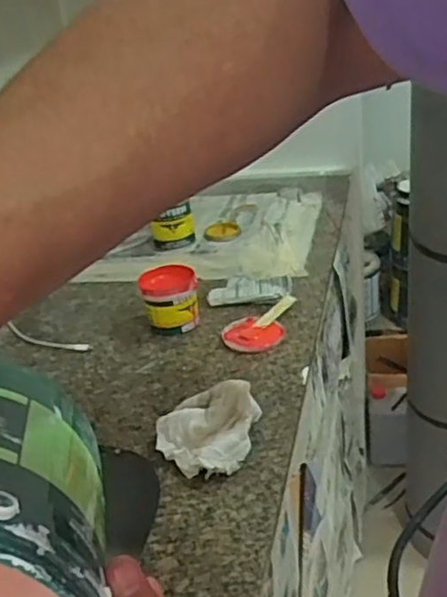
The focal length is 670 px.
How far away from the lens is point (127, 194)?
24.0cm

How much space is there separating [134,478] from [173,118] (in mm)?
561

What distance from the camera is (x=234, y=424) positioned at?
2.227 ft

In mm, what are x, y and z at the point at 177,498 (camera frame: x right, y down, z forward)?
(-44, 192, 631)

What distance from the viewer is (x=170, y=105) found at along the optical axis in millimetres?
242

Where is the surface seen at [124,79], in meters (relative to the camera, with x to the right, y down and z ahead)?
(-0.034, -0.076, 0.239)

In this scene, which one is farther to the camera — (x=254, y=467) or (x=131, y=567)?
(x=254, y=467)

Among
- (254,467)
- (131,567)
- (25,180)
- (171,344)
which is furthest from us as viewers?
(171,344)

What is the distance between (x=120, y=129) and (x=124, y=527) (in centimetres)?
63.7

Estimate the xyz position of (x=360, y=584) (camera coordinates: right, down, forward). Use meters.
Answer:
(0.332, 0.692, 1.564)

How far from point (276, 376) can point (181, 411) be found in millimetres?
152

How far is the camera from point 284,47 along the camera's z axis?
0.272 metres

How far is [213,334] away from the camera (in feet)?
2.990

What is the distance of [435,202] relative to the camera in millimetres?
1249

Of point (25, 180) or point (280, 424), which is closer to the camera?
point (25, 180)

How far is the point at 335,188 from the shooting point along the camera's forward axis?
4.610 feet

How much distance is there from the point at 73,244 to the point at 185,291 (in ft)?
2.165

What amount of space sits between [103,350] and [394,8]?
0.679 m

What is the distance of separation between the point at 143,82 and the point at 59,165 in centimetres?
4.7

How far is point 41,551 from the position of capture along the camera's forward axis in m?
0.255

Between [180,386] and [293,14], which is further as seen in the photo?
[180,386]

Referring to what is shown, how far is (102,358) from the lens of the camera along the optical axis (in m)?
0.877

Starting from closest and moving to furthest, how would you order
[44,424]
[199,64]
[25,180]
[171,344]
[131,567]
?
[25,180] < [199,64] < [131,567] < [44,424] < [171,344]
